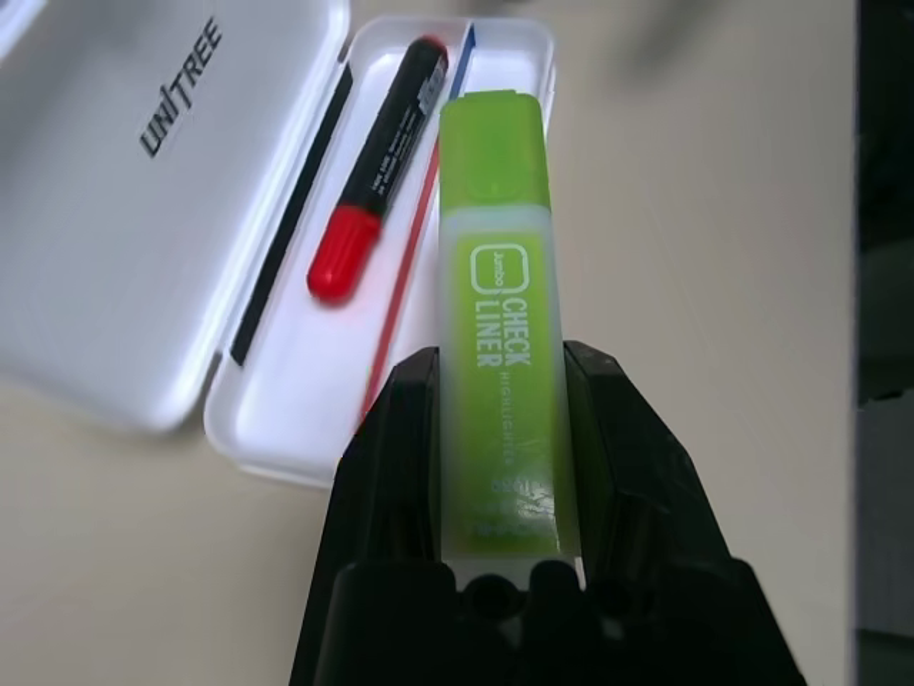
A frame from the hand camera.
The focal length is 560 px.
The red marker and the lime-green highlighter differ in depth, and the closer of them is the lime-green highlighter.
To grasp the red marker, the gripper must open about 1.6 centimetres.
